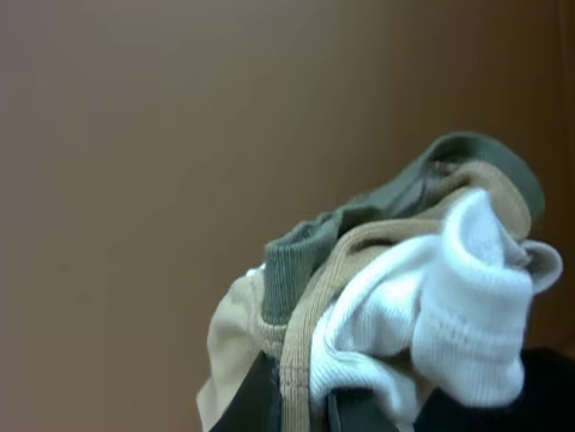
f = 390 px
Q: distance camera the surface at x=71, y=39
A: ~22.9 cm.
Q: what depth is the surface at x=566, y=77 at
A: ~29.1 cm.
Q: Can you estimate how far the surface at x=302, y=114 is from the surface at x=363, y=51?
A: ~5.9 cm.
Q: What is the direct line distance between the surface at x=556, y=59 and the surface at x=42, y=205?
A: ~38.3 cm.
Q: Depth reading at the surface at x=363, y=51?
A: ~25.9 cm.
